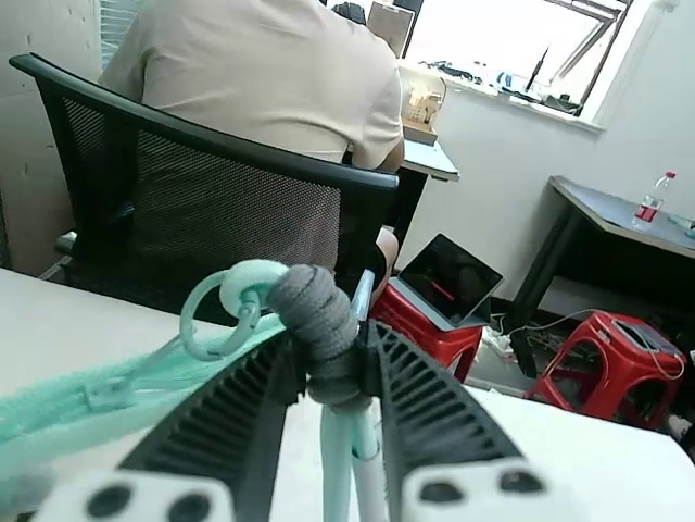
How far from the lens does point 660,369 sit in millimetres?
1602

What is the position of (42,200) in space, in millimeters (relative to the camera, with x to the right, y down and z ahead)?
(-780, -150, 1212)

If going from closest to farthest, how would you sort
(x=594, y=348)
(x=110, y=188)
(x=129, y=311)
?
(x=129, y=311) < (x=110, y=188) < (x=594, y=348)

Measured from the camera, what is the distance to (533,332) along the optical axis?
2277 millimetres

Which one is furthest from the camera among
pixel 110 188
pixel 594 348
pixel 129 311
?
pixel 594 348

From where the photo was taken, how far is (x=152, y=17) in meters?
0.70

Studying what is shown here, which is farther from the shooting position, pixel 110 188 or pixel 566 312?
pixel 566 312

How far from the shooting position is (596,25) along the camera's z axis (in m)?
1.94

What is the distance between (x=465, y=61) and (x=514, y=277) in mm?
1001

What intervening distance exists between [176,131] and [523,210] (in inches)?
74.77

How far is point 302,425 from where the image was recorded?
1.449 feet

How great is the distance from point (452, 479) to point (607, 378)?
1.82m

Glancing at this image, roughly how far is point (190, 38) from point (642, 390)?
183.7cm

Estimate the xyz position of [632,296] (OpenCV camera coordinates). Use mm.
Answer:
(1235, 158, 2222)

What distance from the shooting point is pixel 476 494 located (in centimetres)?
7.7

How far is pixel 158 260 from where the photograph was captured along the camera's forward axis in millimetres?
696

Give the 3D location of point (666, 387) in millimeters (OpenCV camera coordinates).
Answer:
(1077, 442, 1722)

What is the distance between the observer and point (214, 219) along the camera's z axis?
2.124 feet

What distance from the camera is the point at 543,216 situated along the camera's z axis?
2.22m

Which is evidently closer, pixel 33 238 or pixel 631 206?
pixel 33 238

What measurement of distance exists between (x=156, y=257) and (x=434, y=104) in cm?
154.5

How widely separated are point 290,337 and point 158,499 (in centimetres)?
5.5

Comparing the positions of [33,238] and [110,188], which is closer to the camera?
[110,188]
